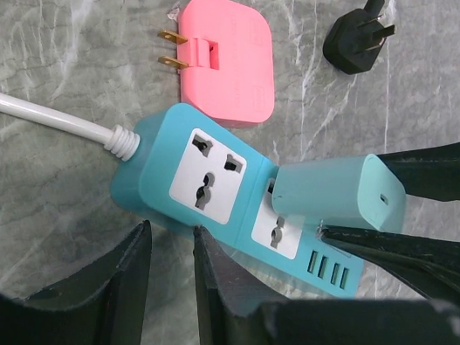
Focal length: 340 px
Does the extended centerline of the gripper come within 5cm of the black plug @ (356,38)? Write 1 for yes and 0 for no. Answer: 0
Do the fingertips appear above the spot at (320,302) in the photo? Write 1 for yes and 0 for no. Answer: 1.
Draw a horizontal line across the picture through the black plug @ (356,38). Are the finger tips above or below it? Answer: The finger tips appear below the black plug @ (356,38) in the picture.
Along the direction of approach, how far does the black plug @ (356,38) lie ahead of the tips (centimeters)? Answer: Projected onto the approach axis, the distance from the fingertips to the black plug @ (356,38) comes to 14.9cm.
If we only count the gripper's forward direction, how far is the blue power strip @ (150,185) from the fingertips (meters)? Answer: The approach-axis offset between the TCP and the blue power strip @ (150,185) is 0.006m.
